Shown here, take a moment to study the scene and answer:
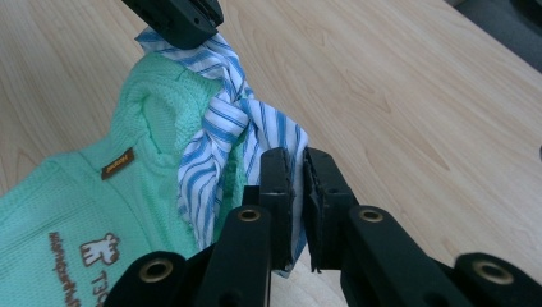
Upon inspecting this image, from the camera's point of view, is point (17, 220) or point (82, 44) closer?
point (17, 220)

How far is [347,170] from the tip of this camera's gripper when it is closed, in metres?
0.13

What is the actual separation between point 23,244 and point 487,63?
452 millimetres

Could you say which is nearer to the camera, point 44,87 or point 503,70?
point 44,87

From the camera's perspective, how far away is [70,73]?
25.0cm

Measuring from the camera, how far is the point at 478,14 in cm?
125.8

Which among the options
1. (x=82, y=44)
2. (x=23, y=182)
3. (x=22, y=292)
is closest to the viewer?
(x=22, y=292)

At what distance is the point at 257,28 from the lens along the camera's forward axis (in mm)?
294

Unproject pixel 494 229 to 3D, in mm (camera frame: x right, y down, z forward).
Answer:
(179, 61, 220)

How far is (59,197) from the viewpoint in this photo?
0.20m

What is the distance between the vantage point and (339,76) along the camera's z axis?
276mm

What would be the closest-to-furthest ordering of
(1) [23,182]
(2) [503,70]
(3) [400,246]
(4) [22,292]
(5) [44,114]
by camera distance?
(3) [400,246], (4) [22,292], (1) [23,182], (5) [44,114], (2) [503,70]

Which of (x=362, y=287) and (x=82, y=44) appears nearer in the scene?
(x=362, y=287)

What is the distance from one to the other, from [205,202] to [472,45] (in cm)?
36.1

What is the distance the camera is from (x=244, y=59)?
0.27 metres

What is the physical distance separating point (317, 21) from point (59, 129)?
272 mm

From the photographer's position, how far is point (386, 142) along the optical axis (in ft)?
0.81

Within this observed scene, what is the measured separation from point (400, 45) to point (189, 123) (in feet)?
0.89

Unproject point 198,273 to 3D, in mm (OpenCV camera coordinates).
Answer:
(-16, 27, 62)

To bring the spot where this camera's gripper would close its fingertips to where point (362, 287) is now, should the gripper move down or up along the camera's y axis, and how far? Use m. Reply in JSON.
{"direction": "down", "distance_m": 0.025}

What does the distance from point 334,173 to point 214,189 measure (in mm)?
43

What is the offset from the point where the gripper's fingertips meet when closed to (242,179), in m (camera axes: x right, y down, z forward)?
(-0.019, 0.003, -0.011)

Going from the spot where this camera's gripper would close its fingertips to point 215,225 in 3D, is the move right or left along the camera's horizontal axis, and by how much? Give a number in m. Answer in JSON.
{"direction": "left", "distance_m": 0.029}

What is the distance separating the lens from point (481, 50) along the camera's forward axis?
31.2cm

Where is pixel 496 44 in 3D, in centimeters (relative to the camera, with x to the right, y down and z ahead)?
(26.1, -12.6, 31.8)

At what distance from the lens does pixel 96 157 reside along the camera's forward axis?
216 mm

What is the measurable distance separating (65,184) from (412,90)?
31.5 centimetres
